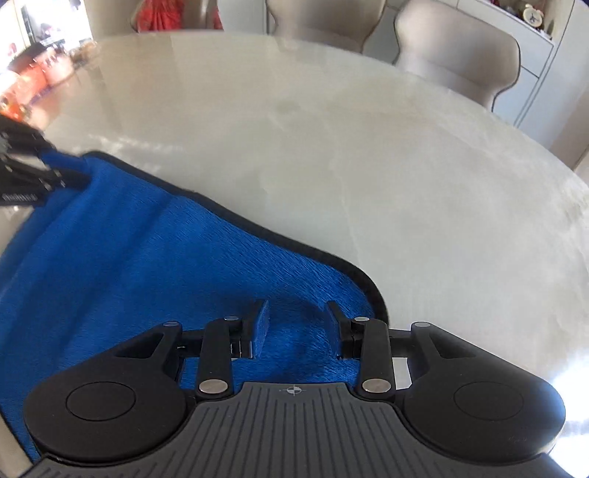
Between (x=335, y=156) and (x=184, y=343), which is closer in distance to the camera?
(x=184, y=343)

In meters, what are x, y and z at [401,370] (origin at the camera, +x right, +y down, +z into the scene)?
(0.062, 0.075, 0.143)

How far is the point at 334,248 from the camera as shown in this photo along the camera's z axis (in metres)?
0.197

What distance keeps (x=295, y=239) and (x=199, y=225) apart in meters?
0.069

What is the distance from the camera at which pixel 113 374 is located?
52 mm

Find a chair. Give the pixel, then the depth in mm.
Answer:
(459,62), 623 mm

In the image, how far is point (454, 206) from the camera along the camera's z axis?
8.85 inches

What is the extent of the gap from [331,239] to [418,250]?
7.0 cm

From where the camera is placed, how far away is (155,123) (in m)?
0.268

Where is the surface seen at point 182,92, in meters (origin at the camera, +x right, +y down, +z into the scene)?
(-0.152, -0.205, 0.306)

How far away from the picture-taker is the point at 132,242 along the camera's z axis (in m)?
0.176

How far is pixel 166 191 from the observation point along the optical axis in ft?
0.669

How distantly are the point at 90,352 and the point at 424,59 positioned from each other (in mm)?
1048

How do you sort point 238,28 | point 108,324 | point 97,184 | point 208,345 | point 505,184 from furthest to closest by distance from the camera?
point 238,28
point 505,184
point 97,184
point 108,324
point 208,345

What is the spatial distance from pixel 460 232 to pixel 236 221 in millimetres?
187

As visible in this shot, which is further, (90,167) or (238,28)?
(238,28)

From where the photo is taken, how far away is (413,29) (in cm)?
62.2

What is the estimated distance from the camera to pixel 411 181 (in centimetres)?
23.6
